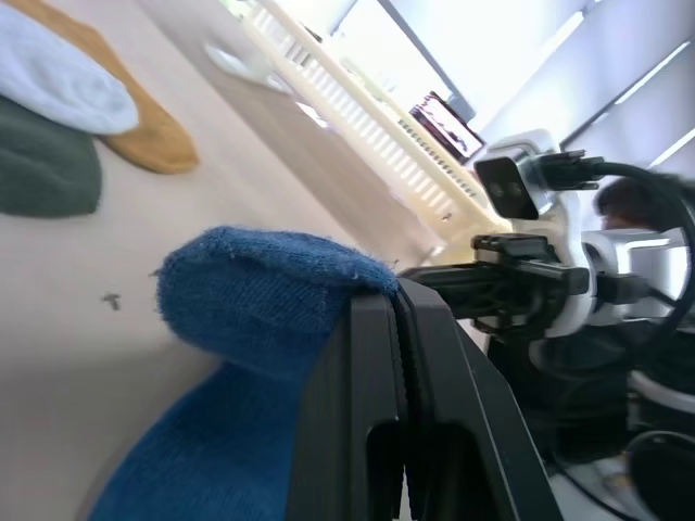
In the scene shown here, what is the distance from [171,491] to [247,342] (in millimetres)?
55

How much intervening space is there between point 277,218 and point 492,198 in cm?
14.9

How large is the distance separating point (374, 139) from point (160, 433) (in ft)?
1.011

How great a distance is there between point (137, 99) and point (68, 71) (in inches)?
2.01

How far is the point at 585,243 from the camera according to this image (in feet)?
0.771

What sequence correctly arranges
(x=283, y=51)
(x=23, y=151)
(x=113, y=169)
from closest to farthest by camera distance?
(x=23, y=151), (x=113, y=169), (x=283, y=51)

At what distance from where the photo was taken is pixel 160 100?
305 mm

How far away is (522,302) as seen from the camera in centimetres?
22.3

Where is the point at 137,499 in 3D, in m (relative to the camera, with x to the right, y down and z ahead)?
(-0.059, 0.067, 0.119)

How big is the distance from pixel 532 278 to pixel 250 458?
0.513ft

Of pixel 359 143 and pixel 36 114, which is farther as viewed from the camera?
pixel 359 143

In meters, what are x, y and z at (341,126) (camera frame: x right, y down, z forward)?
(-0.007, -0.127, 0.398)

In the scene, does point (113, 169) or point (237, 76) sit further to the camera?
point (237, 76)

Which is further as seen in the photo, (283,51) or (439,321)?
(283,51)

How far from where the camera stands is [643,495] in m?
0.272

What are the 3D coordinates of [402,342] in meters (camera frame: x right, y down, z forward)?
(0.009, 0.014, 0.076)

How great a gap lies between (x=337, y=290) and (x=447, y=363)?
0.032 metres

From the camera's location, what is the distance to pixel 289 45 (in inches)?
15.30

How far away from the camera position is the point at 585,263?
212mm

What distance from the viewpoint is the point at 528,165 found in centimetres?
21.1

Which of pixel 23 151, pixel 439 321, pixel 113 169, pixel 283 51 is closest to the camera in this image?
pixel 439 321

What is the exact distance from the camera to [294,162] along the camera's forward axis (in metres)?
0.431

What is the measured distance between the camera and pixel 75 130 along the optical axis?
205mm
